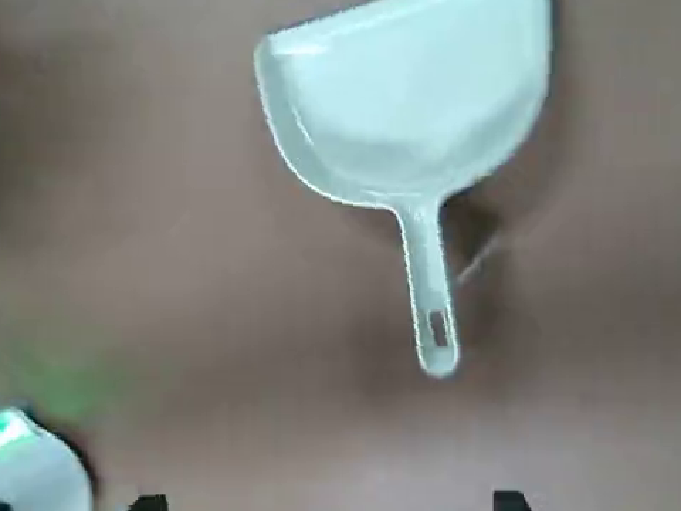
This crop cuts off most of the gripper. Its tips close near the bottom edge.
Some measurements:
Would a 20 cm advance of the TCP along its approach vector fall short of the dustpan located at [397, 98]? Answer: Yes.
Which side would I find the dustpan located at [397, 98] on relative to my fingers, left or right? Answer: Right.
